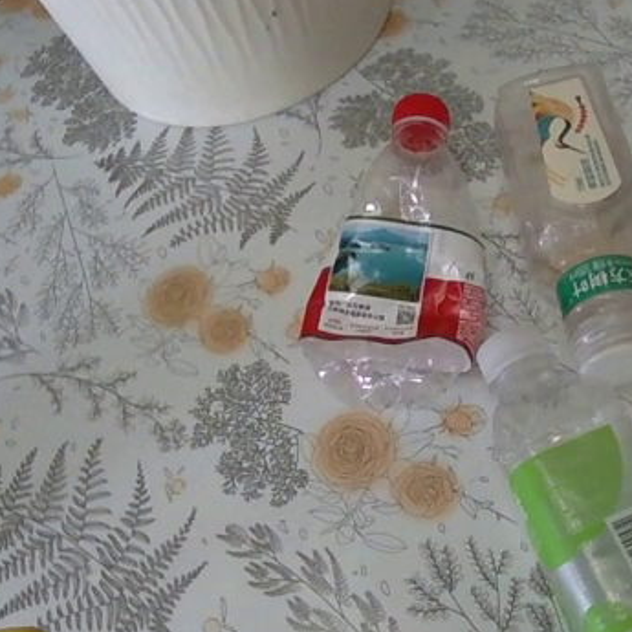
Which is the more faraway one, the red cap at (424,105) or the green label at (607,273)?
Answer: red cap
Could you tell me the width of the white printed label at (577,158), in centimeters? Leave out the unit.
Answer: 3.0
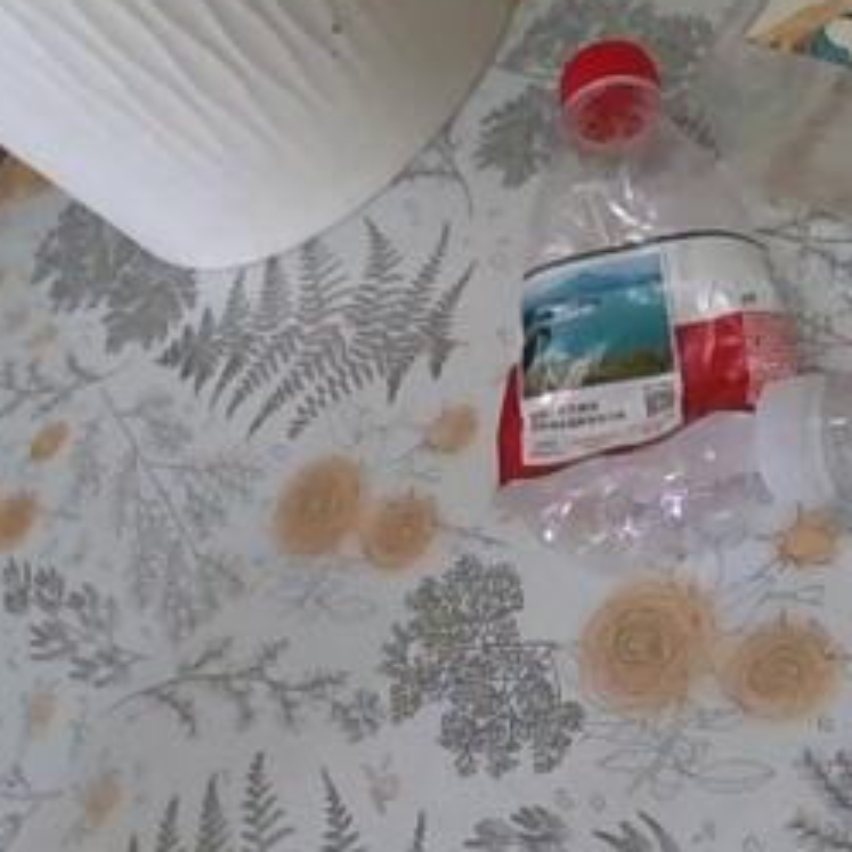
Could you tell me the width of the crushed red-labelled bottle at (655,319), in centimeters? Leave out the unit.
Answer: 7.7
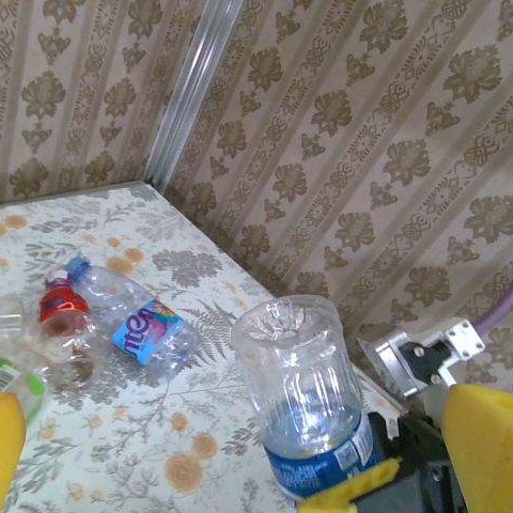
Could you tell me the width of the bottle at (288,341), in centimeters? Leave out the unit.
Answer: 5.9
